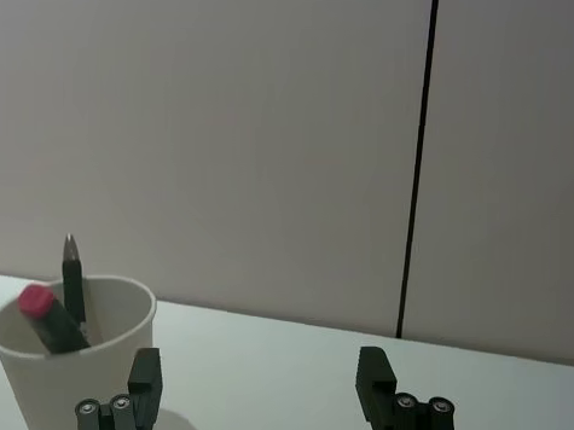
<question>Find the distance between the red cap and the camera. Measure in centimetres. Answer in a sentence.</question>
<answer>The red cap sits 19.5 centimetres from the camera.</answer>
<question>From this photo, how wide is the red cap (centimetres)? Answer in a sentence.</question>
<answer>The physical width of the red cap comes out to 1.4 centimetres.</answer>
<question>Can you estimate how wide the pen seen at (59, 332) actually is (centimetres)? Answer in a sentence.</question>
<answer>The pen seen at (59, 332) is roughly 1.5 centimetres across.</answer>
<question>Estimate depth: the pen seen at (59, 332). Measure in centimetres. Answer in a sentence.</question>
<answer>The pen seen at (59, 332) appears at a camera distance of 21.0 centimetres.</answer>
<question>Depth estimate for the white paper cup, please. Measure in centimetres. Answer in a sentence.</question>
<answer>The white paper cup appears at a camera distance of 22.4 centimetres.</answer>
